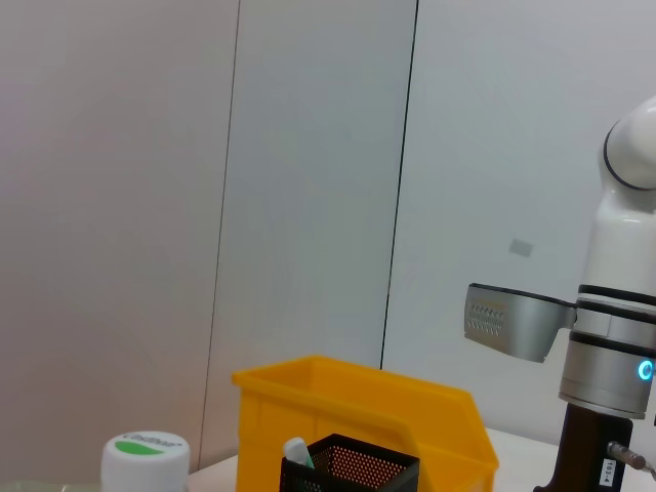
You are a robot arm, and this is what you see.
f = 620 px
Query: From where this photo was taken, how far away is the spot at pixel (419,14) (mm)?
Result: 973 mm.
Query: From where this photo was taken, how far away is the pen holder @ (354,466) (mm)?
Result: 464 mm.
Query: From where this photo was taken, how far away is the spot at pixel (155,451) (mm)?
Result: 233 mm.
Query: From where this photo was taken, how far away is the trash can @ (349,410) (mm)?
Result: 515 mm.
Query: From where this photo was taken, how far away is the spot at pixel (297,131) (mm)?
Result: 749 mm.
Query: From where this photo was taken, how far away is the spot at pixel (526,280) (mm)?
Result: 883 mm.
